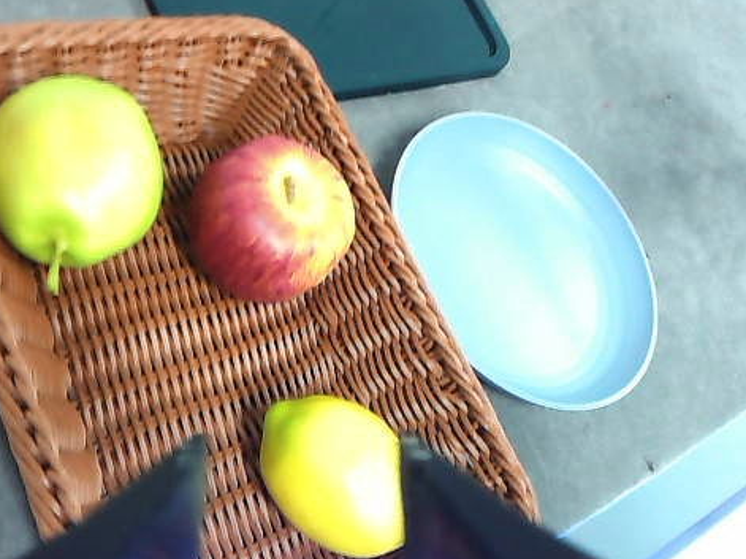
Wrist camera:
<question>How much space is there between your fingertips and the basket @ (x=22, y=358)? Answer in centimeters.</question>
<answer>15.8</answer>
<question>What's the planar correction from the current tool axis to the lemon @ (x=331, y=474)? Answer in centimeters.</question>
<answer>1.1 right, then 8.8 down</answer>
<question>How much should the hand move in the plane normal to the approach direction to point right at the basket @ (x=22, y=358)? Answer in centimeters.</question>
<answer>9.9 left, then 3.3 down</answer>
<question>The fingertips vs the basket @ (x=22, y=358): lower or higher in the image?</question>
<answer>lower</answer>
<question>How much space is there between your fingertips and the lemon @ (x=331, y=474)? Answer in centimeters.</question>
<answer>15.7</answer>
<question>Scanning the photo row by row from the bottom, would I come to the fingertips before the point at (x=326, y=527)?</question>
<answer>no</answer>
